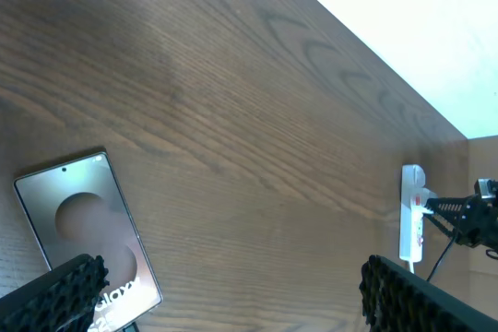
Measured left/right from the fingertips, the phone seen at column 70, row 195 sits 0.146 m left.
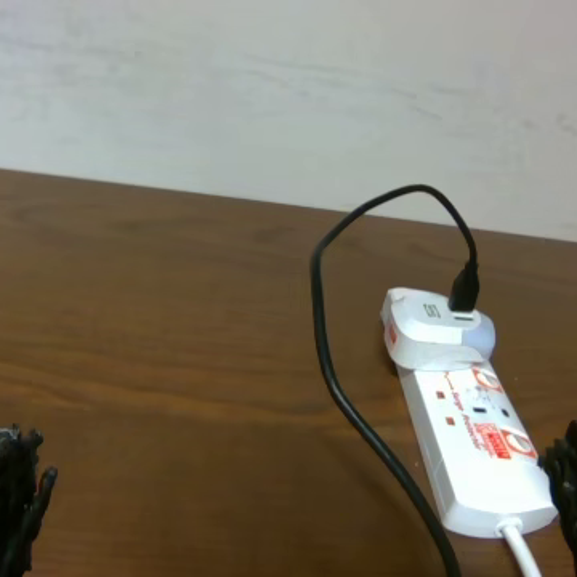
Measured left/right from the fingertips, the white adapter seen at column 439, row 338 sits 0.099 m right.
